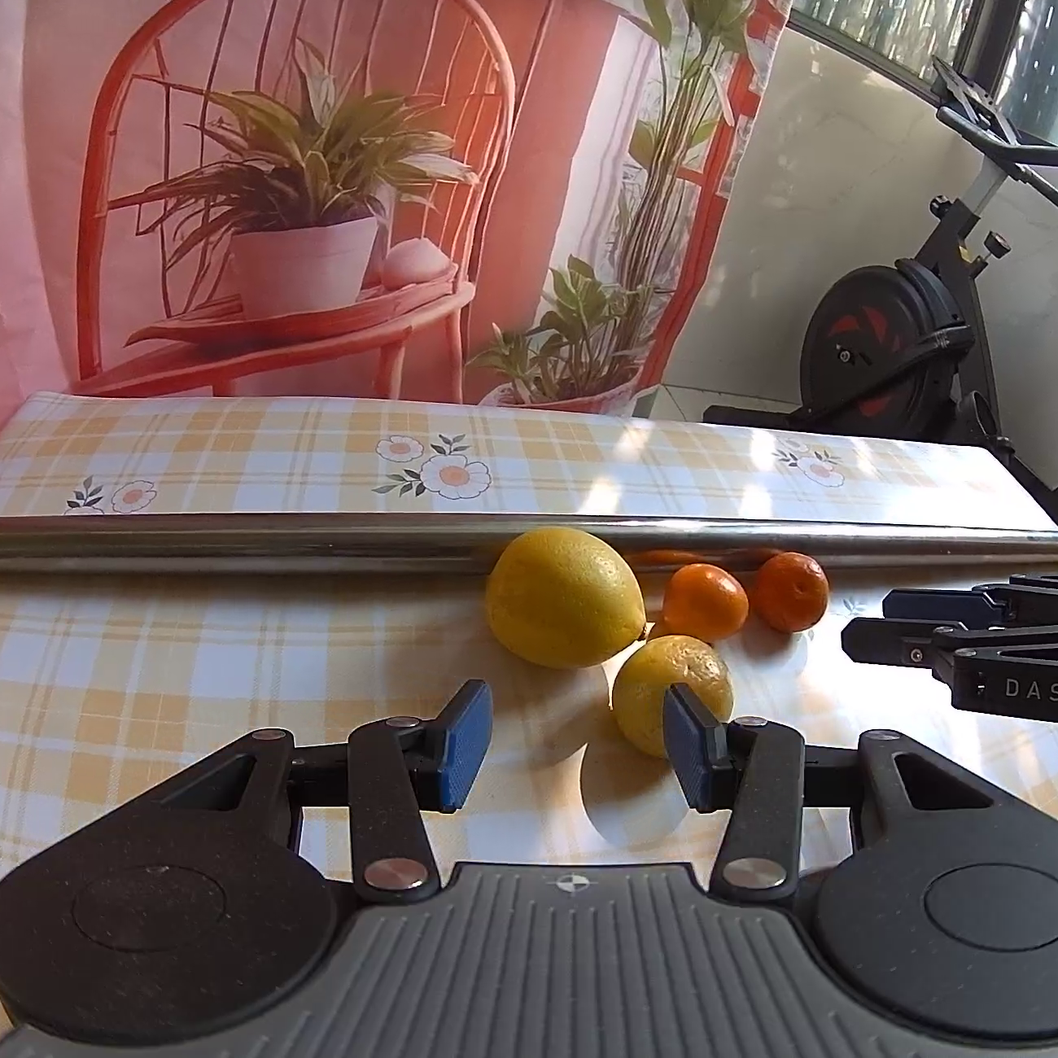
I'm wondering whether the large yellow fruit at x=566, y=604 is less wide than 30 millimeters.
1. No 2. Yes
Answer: 1. No
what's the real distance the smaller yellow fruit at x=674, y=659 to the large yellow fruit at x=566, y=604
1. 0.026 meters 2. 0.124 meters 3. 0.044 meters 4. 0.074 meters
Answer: 3. 0.044 meters
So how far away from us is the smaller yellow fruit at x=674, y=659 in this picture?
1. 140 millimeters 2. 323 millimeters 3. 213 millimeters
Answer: 3. 213 millimeters
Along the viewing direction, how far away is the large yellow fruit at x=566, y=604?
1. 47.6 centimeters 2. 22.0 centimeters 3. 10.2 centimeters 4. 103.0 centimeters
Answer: 2. 22.0 centimeters
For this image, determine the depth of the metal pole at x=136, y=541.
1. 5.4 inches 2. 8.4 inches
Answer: 2. 8.4 inches
